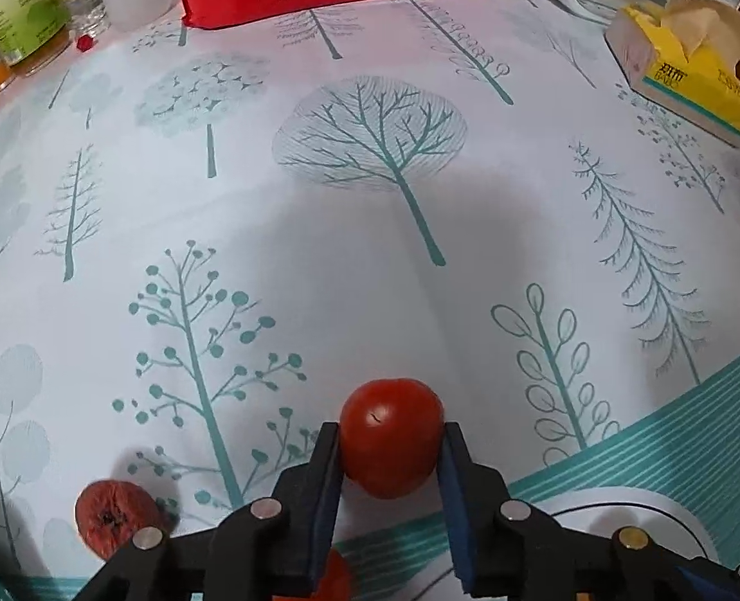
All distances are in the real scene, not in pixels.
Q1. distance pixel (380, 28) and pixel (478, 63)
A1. Approximately 7.2 cm

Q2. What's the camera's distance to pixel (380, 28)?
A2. Approximately 22.6 cm

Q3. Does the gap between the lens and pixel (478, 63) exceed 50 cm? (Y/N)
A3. N

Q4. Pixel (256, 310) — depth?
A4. Approximately 14.2 cm

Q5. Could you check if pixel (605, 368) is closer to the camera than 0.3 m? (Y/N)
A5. Y

